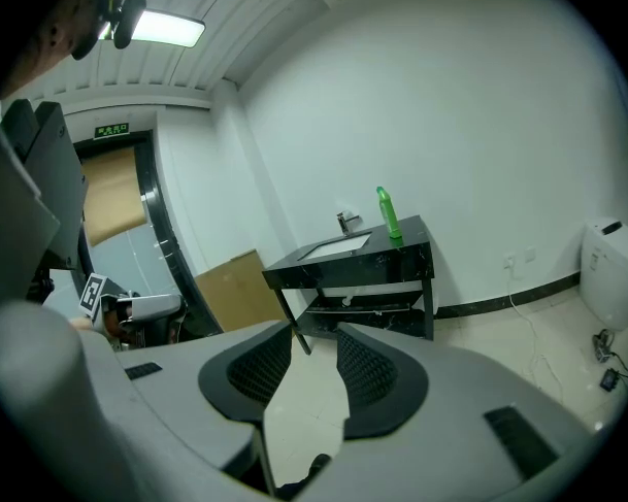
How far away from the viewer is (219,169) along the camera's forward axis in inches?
49.61

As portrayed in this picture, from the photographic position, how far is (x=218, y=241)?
1.193m

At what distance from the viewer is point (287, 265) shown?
3.036 ft

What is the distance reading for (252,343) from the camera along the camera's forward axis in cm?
7.4

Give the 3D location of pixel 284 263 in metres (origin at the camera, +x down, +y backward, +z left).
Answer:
(0.084, -1.036, 0.201)

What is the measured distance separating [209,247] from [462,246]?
1811 mm

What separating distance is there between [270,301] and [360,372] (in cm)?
149.0

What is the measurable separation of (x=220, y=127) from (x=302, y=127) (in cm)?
91.2

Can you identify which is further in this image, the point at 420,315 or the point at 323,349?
the point at 323,349

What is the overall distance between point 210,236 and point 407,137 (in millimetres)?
1563

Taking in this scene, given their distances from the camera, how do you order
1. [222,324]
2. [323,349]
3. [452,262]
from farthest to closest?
[323,349]
[222,324]
[452,262]

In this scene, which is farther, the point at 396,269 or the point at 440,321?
the point at 440,321

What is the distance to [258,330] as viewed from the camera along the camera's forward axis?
9.0 cm

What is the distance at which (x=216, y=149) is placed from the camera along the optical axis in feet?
4.075

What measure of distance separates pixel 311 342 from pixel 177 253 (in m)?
1.453

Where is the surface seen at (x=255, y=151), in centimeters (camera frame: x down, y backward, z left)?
(-90.6, -122.2, 53.9)

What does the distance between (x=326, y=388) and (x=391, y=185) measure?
1398mm

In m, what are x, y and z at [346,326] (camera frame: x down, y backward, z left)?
(0.052, -0.100, -0.022)

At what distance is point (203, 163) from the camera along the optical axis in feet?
3.750

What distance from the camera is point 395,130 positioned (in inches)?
28.25

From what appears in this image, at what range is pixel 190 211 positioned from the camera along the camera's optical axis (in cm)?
103.4

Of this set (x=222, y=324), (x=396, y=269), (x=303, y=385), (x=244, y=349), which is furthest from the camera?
(x=222, y=324)
